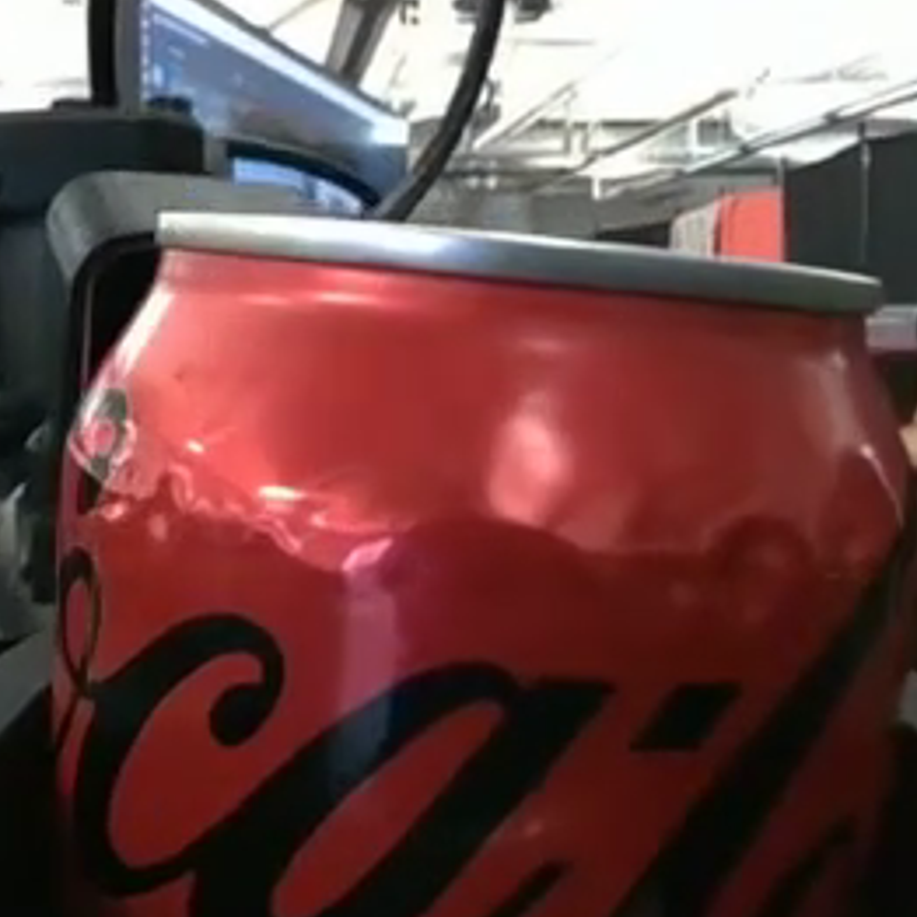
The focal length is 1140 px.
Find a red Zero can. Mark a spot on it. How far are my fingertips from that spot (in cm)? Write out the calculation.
Where the fingertips would meet: pixel (437, 681), depth ≈ 11.0 cm
Red Zero can: pixel (488, 526), depth ≈ 6.5 cm
Forward = object depth - fingertip depth = 6.5 - 11.0 = -4.5 cm
Right of the fingertips ≈ -0.1 cm
Down from the fingertips ≈ -1.7 cm
Total distance = sqrt(forward^2 + right^2 + down^2) = sqrt((-4.5)^2 + (-0.1)^2 + (-1.7)^2) = 4.8 cm
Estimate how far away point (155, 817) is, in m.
0.07
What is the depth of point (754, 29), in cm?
445.1
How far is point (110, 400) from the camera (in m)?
0.08
